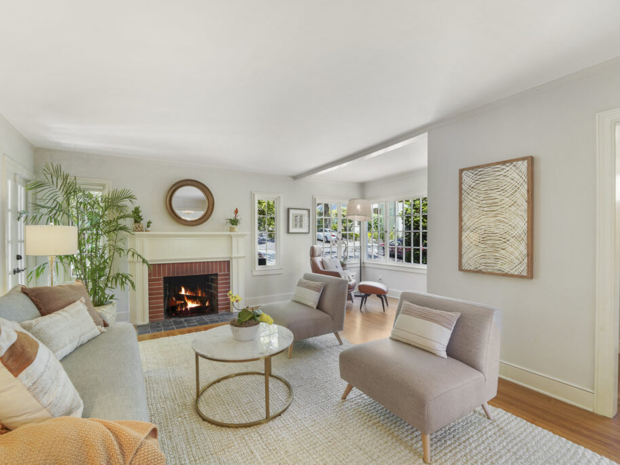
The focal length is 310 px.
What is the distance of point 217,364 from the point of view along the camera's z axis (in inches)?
115

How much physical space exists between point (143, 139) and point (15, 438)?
336cm

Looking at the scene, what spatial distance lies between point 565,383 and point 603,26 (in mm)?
2317

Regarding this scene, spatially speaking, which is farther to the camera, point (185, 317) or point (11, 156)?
point (185, 317)

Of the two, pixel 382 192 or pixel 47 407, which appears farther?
pixel 382 192

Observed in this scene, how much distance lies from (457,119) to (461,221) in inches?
38.3

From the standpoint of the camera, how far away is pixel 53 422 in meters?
0.99

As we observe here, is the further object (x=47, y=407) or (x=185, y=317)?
(x=185, y=317)

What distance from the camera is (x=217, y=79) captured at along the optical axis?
7.50 feet

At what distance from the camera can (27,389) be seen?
1042 mm

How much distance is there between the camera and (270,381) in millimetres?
2590

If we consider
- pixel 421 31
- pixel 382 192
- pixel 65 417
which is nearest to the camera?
pixel 65 417

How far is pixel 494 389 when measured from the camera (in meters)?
2.07

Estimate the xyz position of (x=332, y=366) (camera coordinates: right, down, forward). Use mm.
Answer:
(203, 1237, 2913)

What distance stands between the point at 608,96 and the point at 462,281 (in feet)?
5.59

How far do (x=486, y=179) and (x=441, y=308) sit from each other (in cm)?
127

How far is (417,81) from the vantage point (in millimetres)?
2327

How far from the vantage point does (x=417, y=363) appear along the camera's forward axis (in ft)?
6.48

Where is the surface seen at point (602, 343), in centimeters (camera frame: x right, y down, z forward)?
(197, 75, 216)

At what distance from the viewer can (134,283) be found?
4.33m

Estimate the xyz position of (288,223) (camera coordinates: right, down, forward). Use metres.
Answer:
(-0.41, -0.17, 5.95)

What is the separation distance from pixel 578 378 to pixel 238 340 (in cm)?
246

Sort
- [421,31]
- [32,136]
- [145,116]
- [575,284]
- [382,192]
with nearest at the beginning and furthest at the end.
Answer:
[421,31]
[575,284]
[145,116]
[32,136]
[382,192]
